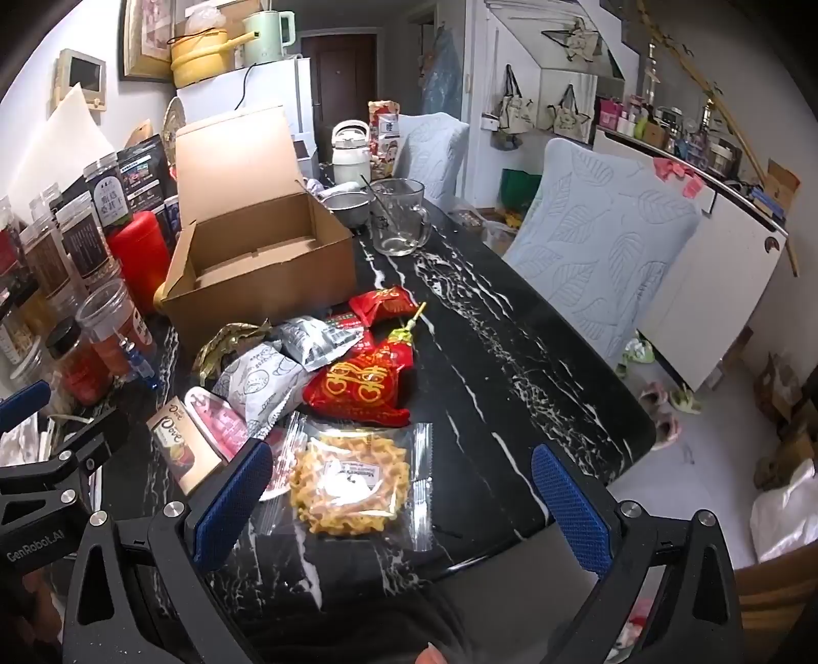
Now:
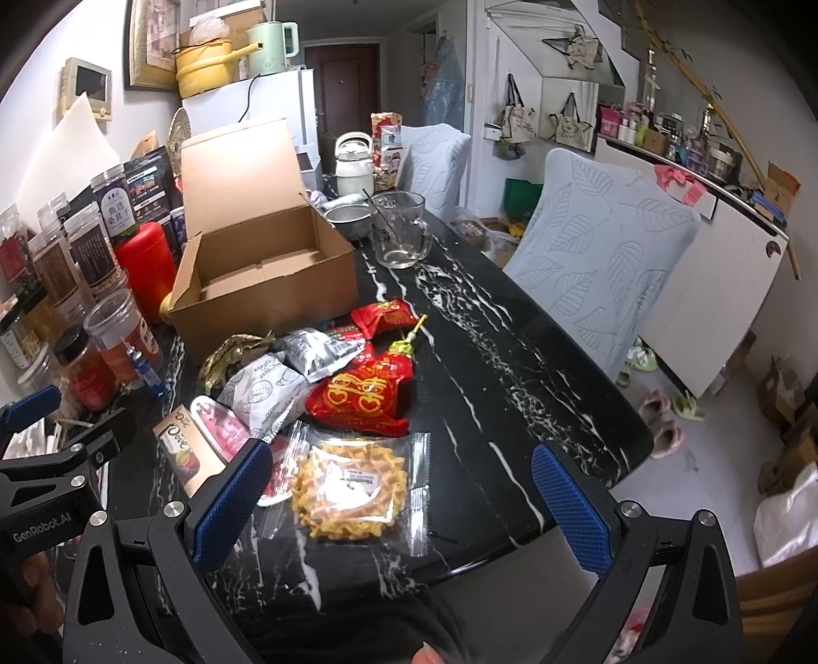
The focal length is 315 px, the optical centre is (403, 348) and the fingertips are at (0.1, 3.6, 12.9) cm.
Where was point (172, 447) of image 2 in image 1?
[165, 441]
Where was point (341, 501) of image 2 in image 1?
[341, 495]
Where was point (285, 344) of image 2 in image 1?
[281, 333]
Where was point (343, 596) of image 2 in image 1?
[344, 594]
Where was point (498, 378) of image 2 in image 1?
[500, 367]
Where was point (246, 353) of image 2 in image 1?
[241, 342]
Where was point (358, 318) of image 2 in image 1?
[356, 306]
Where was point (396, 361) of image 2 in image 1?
[396, 349]
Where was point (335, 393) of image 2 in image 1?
[334, 382]
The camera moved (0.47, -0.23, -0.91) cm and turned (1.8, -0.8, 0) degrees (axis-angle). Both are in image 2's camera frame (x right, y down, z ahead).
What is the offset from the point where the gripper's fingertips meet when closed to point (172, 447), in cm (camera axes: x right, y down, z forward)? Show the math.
In image 1: (165, 441)
Lens distortion: too large to triangulate
Depth ≈ 21.7 cm
Right of the camera ≈ -20.8 cm
Down from the camera ≈ 9.0 cm
From the fingertips = (right, down, depth) - fingertips = (-20.8, 9.0, 21.7) - (0.1, 3.6, 12.9) = (-20.9, 5.4, 8.8) cm
If I closed now, would that point be between the fingertips? no
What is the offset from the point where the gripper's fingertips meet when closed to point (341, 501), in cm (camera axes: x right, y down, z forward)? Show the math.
In image 1: (341, 495)
Lens distortion: too large to triangulate
Depth ≈ 20.6 cm
Right of the camera ≈ -4.5 cm
Down from the camera ≈ 11.1 cm
From the fingertips = (right, down, depth) - fingertips = (-4.5, 11.1, 20.6) - (0.1, 3.6, 12.9) = (-4.6, 7.5, 7.7) cm
If I closed now, would that point be between the fingertips? no
